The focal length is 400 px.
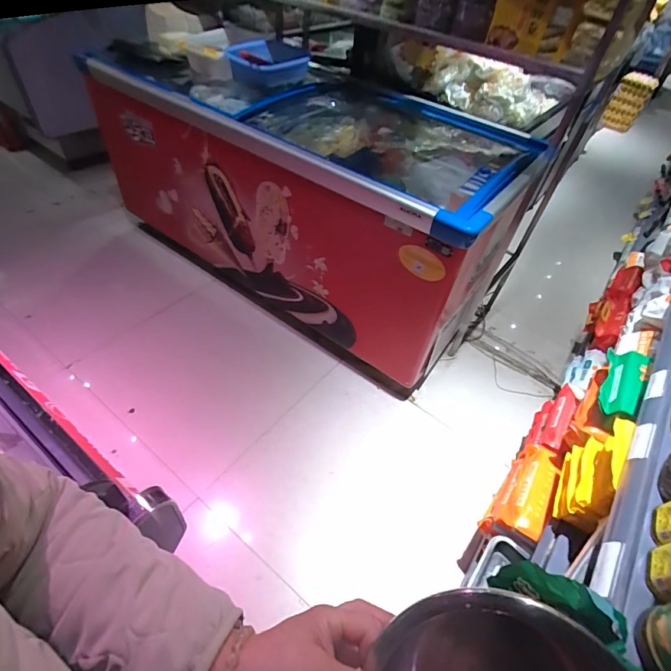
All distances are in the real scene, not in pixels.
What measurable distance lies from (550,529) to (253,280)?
4.689 feet

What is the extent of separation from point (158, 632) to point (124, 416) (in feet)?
4.589

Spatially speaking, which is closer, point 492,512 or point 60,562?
point 60,562

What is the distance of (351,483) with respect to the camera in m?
1.451

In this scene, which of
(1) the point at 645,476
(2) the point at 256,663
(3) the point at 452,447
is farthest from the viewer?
(3) the point at 452,447

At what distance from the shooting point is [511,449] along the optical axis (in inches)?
59.02

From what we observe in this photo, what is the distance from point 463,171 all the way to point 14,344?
73.97 inches

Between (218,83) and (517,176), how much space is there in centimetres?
123.0

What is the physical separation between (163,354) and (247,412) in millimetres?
536

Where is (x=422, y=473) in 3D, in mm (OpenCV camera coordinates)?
(323, 512, 1492)

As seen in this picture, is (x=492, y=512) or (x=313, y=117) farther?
(x=313, y=117)

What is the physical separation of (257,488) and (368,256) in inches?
34.27

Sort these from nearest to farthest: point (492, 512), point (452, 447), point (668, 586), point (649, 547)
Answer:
point (668, 586)
point (649, 547)
point (492, 512)
point (452, 447)

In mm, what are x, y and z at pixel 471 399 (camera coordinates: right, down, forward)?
(558, 264, 1654)

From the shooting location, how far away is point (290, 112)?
145.0cm

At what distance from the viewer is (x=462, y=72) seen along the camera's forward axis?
4.633 ft

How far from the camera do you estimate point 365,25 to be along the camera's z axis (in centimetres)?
113.2

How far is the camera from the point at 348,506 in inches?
54.96

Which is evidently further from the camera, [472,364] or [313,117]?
[472,364]

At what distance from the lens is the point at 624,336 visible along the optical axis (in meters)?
1.202

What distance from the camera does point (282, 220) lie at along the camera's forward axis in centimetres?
143.4

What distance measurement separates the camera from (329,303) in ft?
5.110

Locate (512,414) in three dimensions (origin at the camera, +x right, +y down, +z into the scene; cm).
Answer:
(69.8, 31.1, 158.7)
